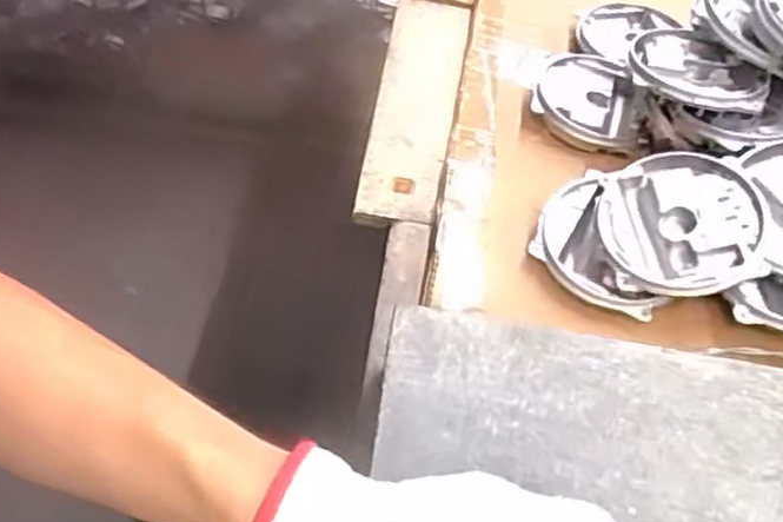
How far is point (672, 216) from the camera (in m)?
0.54
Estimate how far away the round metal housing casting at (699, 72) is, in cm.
62.9
